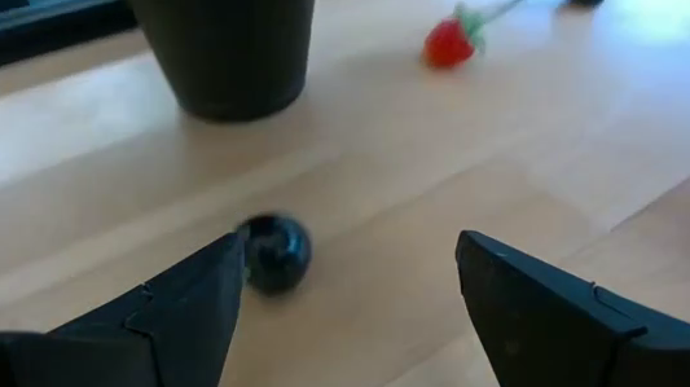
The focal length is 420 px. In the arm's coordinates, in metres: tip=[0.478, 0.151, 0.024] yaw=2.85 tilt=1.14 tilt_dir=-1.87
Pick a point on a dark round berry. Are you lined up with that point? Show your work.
Dark round berry: at (272, 254)
Where the gripper would land if lowered straight down: (335, 300)
Error right in the image ≈ -0.019 m
Error up in the image ≈ 0.009 m
Image right, in the arm's axes = (cos(yaw), sin(yaw)) = (cos(2.85), sin(2.85)) = (-0.958, 0.287)
Image up, in the arm's axes = (-sin(yaw), cos(yaw)) = (-0.287, -0.958)
Move = error right × image right + error up × image up = -0.019 × (-0.958, 0.287) + 0.009 × (-0.287, -0.958) = (0.016, -0.014) m
Target = tip + move = (0.478, 0.151) + (0.016, -0.014) = (0.494, 0.137) m
Distance to move = √(0.016² + (-0.014)²) = 0.021 m
Lined up (within 0.02 m)? 0.021 ≥ 0.02, so no
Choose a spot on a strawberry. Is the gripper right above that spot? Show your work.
Strawberry: at (448, 43)
Where the gripper would land if lowered straight down: (335, 300)
Error right in the image ≈ 0.065 m
Error up in the image ≈ 0.141 m
Image right, in the arm's axes = (cos(yaw), sin(yaw)) = (cos(2.85), sin(2.85)) = (-0.958, 0.287)
Image up, in the arm's axes = (-sin(yaw), cos(yaw)) = (-0.287, -0.958)
Move = error right × image right + error up × image up = 0.065 × (-0.958, 0.287) + 0.141 × (-0.287, -0.958) = (-0.103, -0.116) m
Target = tip + move = (0.478, 0.151) + (-0.103, -0.116) = (0.375, 0.035) m
Distance to move = √((-0.103)² + (-0.116)²) = 0.155 m
Lined up (within 0.02 m)? 0.155 ≥ 0.02, so no
